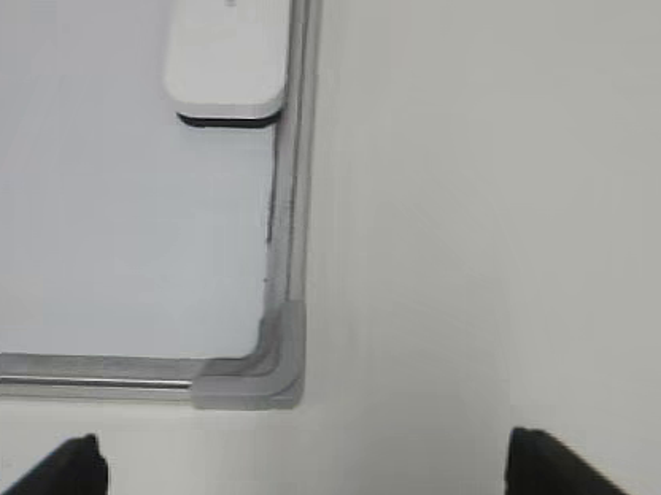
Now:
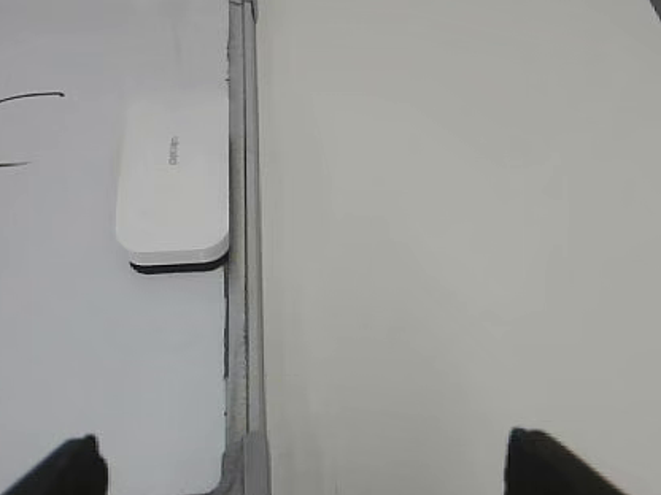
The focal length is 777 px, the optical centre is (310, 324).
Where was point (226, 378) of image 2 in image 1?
[268, 242]
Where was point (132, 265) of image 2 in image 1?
[179, 116]
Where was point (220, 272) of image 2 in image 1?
[270, 130]
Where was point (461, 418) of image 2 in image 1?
[508, 304]
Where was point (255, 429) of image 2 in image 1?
[294, 298]
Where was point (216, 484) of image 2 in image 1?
[252, 350]
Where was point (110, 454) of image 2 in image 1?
[148, 310]
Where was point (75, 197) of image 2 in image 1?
[124, 36]
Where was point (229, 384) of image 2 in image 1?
[271, 249]
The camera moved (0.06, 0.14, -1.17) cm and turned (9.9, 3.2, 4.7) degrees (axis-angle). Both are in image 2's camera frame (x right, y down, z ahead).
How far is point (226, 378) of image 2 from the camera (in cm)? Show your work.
In image 1: (268, 242)
Lens distortion: small
With the camera's turn undone = (268, 242) rotated by (-9.9, -3.2, -4.7) degrees = (223, 382)
Shift in y = 382 - 378 = 4 px, too small to triangulate
Depth ≈ 37.5 cm
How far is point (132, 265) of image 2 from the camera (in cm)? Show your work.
In image 1: (179, 116)
Lens distortion: small
With the camera's turn undone = (179, 116) rotated by (-9.9, -3.2, -4.7) degrees = (127, 266)
Shift in x = 127 - 132 = -5 px, too small to triangulate
Depth ≈ 42.1 cm
